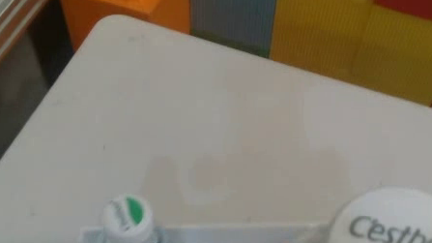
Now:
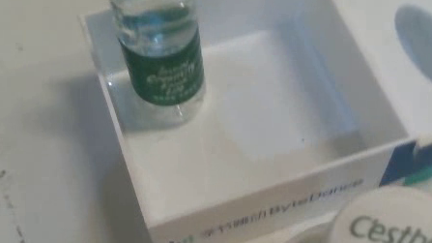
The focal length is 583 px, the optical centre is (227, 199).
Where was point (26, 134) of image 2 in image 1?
out of view
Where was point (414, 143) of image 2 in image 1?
out of view
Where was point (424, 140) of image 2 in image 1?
out of view
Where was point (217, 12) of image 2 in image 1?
out of view
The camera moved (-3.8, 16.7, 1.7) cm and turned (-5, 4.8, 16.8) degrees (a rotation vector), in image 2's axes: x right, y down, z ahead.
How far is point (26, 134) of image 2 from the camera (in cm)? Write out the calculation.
In image 1: out of view, so can't triangulate
Depth ≈ 50.4 cm
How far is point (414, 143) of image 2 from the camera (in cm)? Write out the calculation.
In image 1: out of view, so can't triangulate
Depth ≈ 41.1 cm
